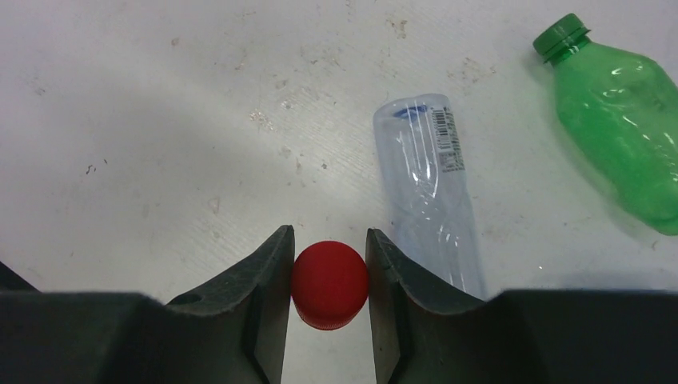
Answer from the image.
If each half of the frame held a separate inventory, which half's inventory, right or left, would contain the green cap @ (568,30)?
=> right
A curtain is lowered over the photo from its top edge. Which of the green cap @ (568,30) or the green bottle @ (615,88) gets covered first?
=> the green cap
